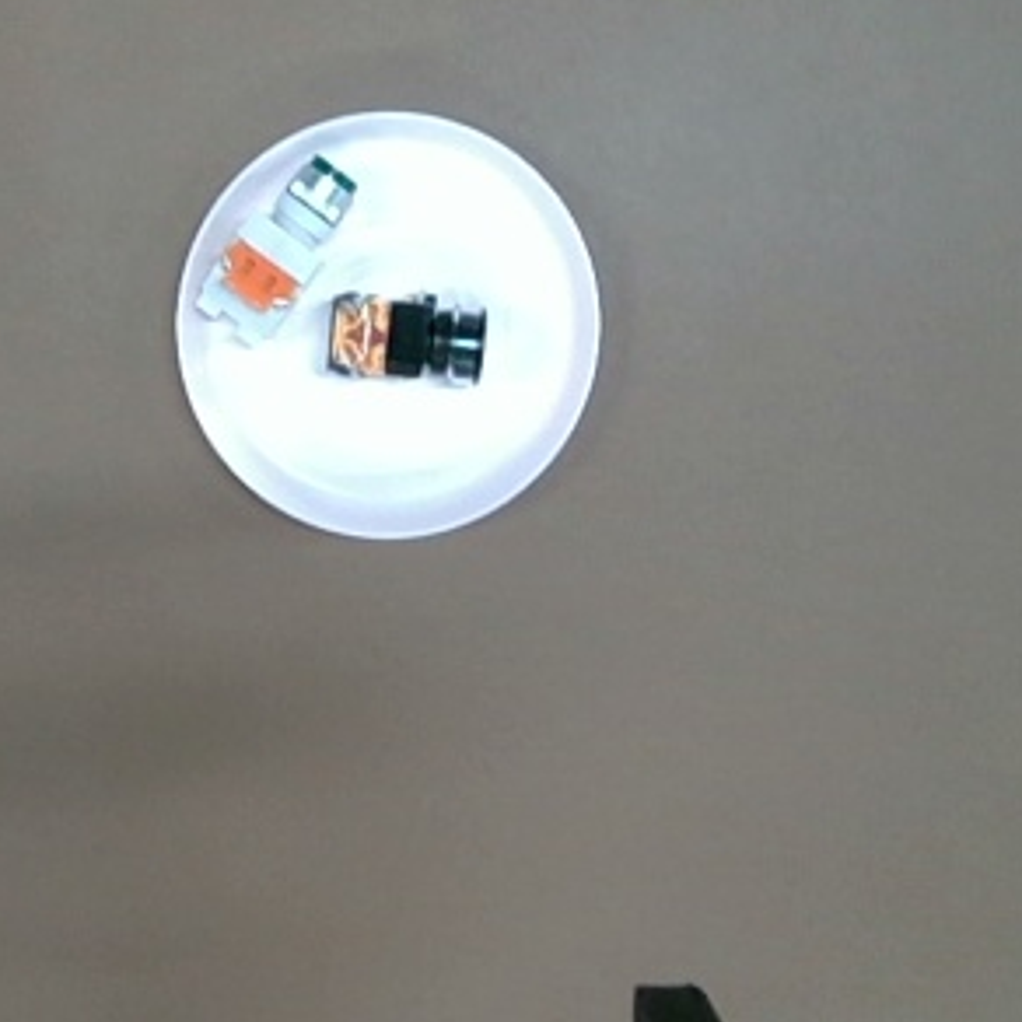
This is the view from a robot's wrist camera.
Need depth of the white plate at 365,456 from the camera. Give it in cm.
Looks like 61.3cm.
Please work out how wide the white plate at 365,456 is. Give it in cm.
Somewhere near 18.4cm.
